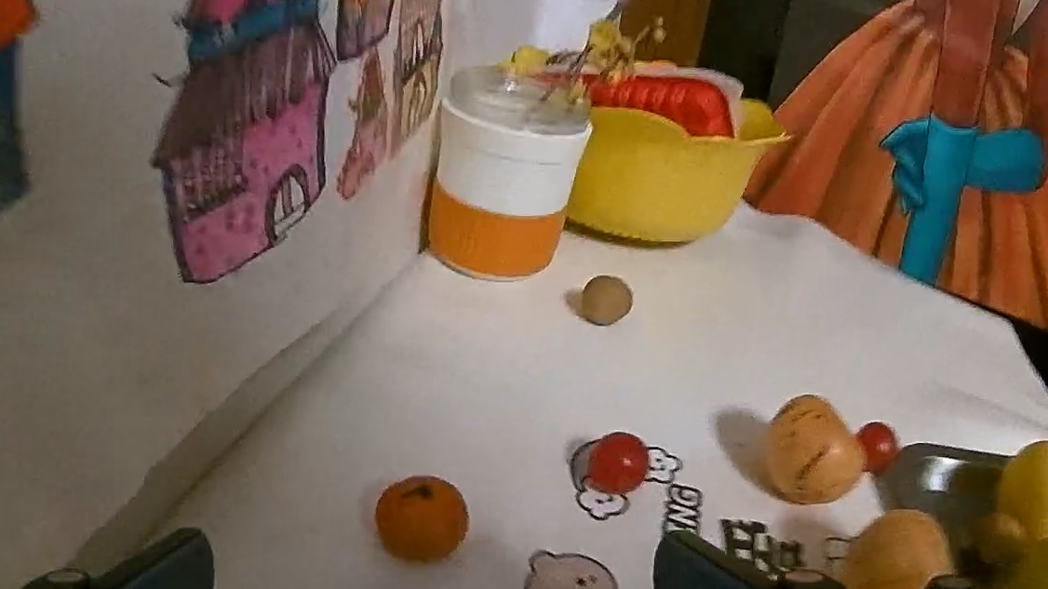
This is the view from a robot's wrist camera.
Which one is the better candidate to be covered up by placing the other over it, the tangerine seen at [419, 514] or the white-and-orange cup?
=> The tangerine
The tangerine seen at [419, 514] is smaller than the white-and-orange cup in real life: false or true?
=> True
If the white-and-orange cup and the tangerine seen at [419, 514] were lined up directly in front of the lens without changing how far each is from it, which would be at least partly hidden, the white-and-orange cup or the tangerine seen at [419, 514]?
=> The white-and-orange cup
Relative to the tangerine seen at [419, 514], does the white-and-orange cup belong to the foreground or the background of the shot?
=> The background
